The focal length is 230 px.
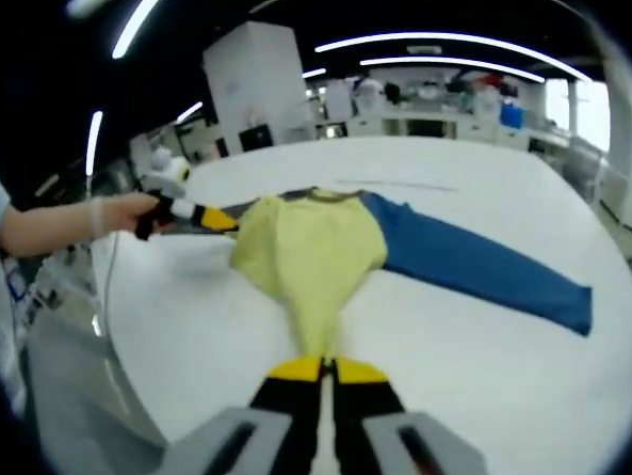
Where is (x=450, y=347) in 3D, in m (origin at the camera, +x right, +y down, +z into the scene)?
(0.121, 0.098, 0.157)

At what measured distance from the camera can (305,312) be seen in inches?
7.58

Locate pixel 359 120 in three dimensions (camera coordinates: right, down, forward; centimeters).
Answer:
(44.8, -124.3, 209.7)

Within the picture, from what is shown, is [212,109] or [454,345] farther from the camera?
[212,109]

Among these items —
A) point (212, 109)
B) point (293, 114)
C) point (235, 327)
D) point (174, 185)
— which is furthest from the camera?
point (212, 109)

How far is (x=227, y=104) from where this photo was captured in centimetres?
258.9

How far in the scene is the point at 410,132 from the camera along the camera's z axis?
2.780 m

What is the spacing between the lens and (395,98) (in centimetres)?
443.7

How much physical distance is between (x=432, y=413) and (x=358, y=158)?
706 millimetres

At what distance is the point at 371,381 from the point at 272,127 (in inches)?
116.77

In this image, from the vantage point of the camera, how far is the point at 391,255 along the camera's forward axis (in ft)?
0.886

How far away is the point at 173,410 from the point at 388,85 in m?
6.218

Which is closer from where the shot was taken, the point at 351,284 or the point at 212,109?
the point at 351,284

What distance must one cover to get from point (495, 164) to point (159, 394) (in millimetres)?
913

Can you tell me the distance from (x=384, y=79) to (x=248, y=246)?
6.334 metres

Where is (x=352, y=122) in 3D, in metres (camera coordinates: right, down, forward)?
(0.374, -1.231, 2.137)

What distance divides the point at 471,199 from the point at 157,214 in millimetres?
568

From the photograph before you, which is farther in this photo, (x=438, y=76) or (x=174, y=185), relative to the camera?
(x=438, y=76)

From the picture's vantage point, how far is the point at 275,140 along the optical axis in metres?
2.676

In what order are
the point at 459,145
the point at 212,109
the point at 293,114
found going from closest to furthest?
1. the point at 459,145
2. the point at 293,114
3. the point at 212,109

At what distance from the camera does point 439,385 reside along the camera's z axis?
13.2 cm

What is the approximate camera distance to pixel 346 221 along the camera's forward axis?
0.361 m

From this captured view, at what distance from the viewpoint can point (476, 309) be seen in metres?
0.179
